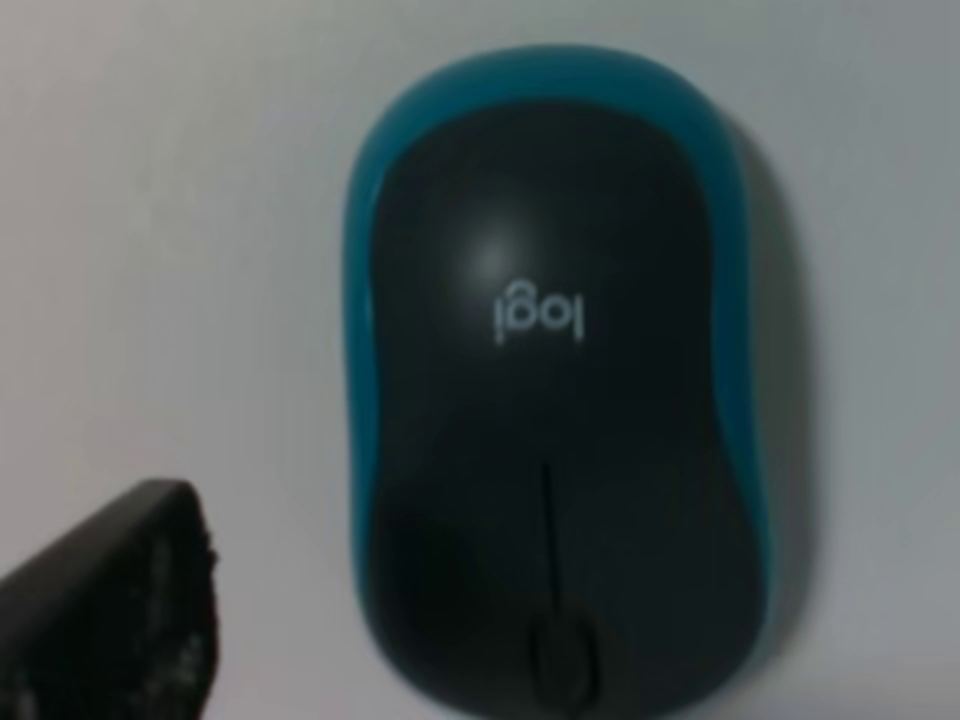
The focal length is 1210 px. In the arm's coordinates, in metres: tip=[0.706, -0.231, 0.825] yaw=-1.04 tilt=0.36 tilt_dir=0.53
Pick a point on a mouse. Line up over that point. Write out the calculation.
Mouse: at (557, 379)
Spot straight below the gripper: (657, 482)
Offset right in the image ~ -0.011 m
Offset up in the image ~ 0.012 m
Image right, in the arm's axes = (cos(yaw), sin(yaw)) = (cos(-1.04), sin(-1.04)) = (0.506, -0.862)
Image up, in the arm's axes = (-sin(yaw), cos(yaw)) = (0.862, 0.506)
Move = offset right * image right + offset up * image up = -0.011 * (0.506, -0.862) + 0.012 * (0.862, 0.506) = (0.005, 0.016) m
Target = tip + move = (0.706, -0.231) + (0.005, 0.016) = (0.711, -0.215) m
Distance to move = sqrt(0.005**2 + 0.016**2) = 0.017 m
Already lined up (within 0.02 m)? 0.017 < 0.02, so yes
